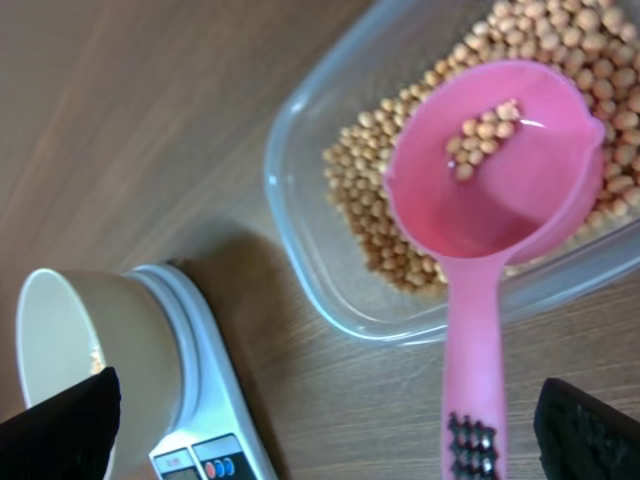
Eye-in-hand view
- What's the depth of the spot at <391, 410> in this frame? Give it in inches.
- 10.1 inches.
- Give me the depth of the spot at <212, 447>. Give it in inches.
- 13.5 inches.
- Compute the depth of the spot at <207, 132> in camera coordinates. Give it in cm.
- 34.5 centimeters.
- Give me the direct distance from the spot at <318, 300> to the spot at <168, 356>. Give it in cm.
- 17.2 centimeters.
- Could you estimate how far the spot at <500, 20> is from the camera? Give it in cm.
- 16.0 centimeters.
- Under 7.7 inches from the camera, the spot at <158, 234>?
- No.
